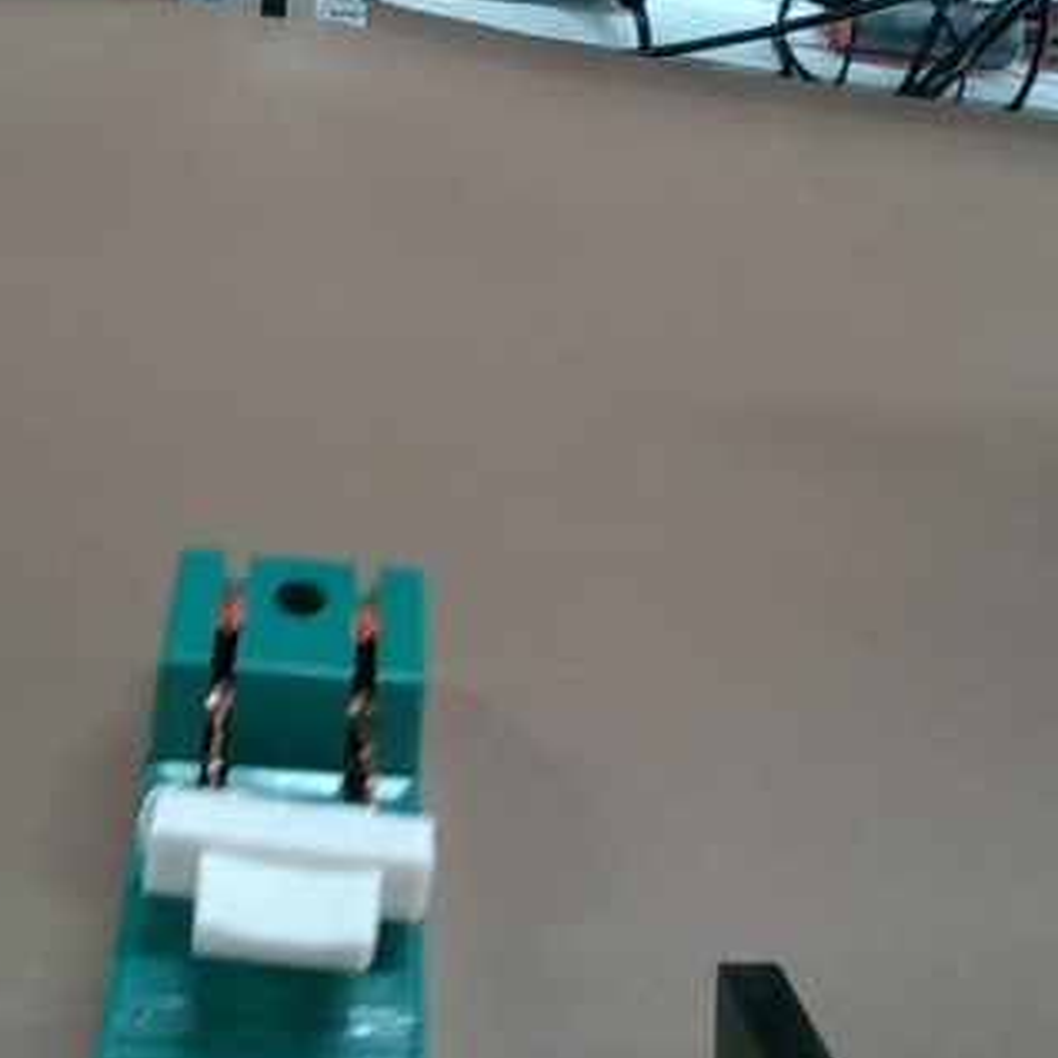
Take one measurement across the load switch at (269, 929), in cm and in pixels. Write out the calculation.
Physical size ≈ 4.1 cm
Endpoints: (121, 920), (420, 939)
Size in the image = √((420 − 121)² + (939 − 920)²) = 300 px
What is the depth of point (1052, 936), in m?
0.234
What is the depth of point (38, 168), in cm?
40.3
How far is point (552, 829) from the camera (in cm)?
23.6
